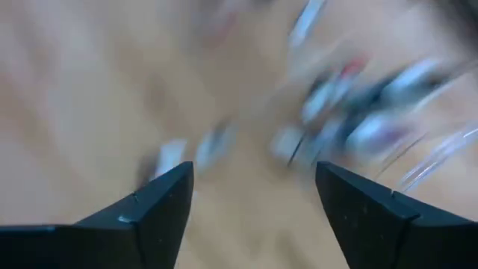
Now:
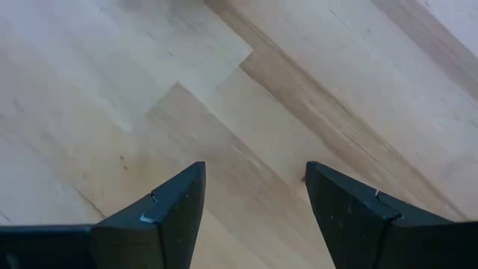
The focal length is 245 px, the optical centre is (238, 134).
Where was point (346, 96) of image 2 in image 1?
out of view
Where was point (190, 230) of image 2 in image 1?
on the gripper
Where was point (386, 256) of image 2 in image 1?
on the gripper
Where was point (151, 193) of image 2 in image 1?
on the gripper
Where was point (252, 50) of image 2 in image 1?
out of view
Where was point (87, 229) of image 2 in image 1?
on the gripper
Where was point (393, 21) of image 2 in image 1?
out of view
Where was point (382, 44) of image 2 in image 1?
out of view
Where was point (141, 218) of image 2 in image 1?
on the gripper
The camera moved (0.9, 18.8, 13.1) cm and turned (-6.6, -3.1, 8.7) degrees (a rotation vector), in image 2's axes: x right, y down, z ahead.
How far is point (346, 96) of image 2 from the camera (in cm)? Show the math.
In image 1: out of view, so can't triangulate
Depth ~ 14.4 cm
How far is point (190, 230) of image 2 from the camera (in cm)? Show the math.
In image 1: it moves with the camera, so can't triangulate
Depth ~ 8.5 cm
